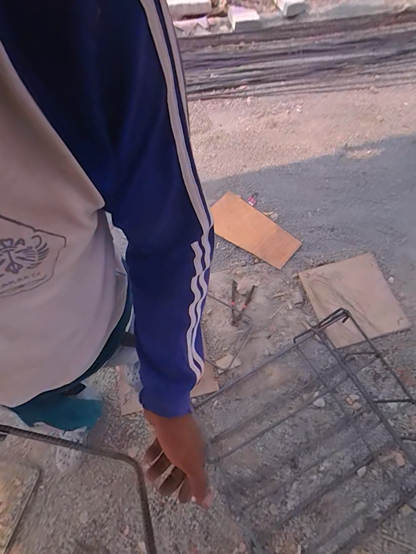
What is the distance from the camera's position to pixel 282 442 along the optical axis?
1145mm

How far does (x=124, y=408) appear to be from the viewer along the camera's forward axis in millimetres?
1156

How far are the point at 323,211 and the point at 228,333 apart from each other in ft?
2.907

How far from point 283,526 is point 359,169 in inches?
73.29

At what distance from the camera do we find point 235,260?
4.857ft

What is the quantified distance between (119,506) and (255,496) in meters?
0.498

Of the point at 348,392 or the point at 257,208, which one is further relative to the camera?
the point at 257,208

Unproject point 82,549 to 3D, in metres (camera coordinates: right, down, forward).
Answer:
(-0.434, 0.943, 0.998)

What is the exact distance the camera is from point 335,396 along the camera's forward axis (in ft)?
3.992

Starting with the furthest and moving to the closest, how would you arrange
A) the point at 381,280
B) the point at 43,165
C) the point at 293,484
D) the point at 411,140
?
the point at 411,140, the point at 381,280, the point at 293,484, the point at 43,165

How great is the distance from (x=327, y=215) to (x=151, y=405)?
1542 millimetres

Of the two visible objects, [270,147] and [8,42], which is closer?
[8,42]

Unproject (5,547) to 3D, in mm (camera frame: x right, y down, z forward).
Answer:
(-689, 923, 985)

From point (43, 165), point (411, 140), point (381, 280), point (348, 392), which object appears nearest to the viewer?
point (43, 165)

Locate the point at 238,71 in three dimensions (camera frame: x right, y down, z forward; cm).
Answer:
(21.6, -147.1, 206.1)

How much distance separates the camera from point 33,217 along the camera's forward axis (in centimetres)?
16.9

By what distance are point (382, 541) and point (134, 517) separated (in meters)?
0.883

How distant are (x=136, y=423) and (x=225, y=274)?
29.93 inches

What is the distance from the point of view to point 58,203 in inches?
6.75

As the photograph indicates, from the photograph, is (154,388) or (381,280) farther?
(381,280)

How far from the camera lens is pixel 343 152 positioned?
1.874 m

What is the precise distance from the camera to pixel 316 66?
91.25 inches

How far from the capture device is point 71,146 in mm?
152
